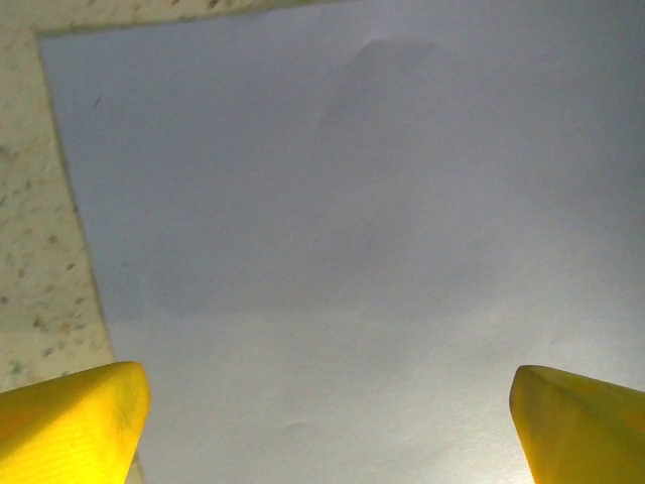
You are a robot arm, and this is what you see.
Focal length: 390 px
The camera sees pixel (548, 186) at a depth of 111mm.
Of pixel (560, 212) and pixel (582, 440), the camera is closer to pixel (582, 440).
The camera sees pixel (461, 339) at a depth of 119mm.
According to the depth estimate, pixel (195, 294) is 113mm from the camera.
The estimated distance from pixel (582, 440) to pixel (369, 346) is 59mm.
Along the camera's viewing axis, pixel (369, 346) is 118mm out.
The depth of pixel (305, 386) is 120mm.
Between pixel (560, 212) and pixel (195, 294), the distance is 109mm.
